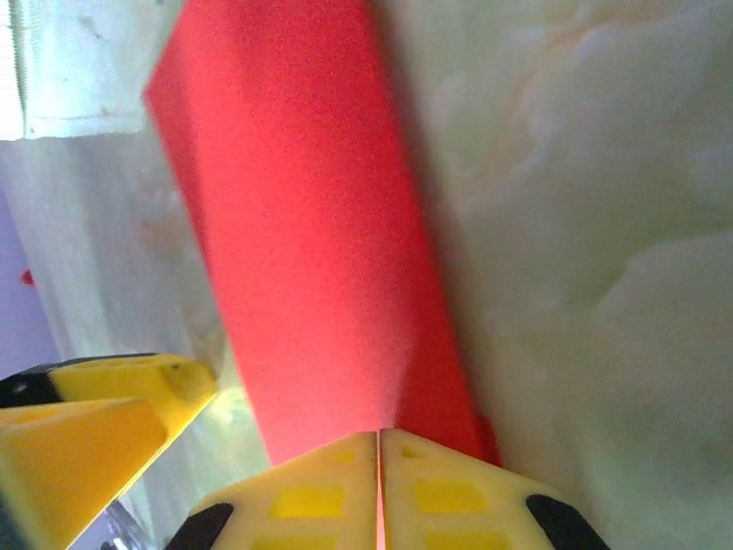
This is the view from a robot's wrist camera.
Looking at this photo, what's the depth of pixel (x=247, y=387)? Approximately 15.7 cm.
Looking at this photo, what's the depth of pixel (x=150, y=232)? Approximately 19.3 cm.
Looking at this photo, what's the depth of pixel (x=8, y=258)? Approximately 60.9 cm.
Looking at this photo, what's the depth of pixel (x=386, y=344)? Approximately 9.7 cm.
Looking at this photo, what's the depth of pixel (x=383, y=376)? Approximately 10.0 cm.
